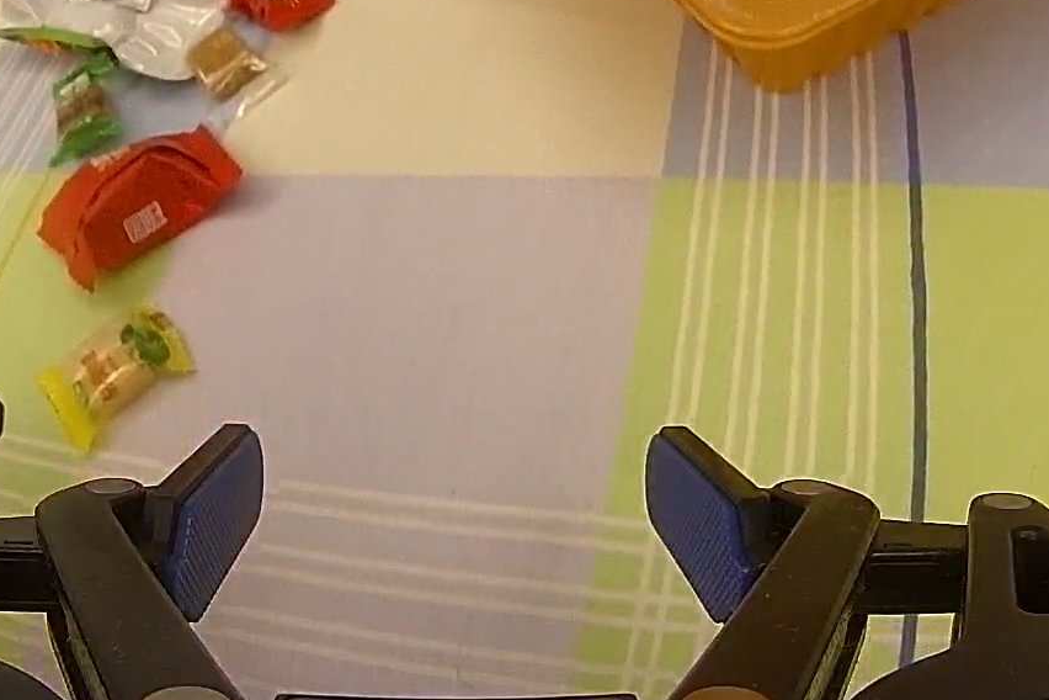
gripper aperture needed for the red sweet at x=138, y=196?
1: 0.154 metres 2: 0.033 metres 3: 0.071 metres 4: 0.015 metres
2
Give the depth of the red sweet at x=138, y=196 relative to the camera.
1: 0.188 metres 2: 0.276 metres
2
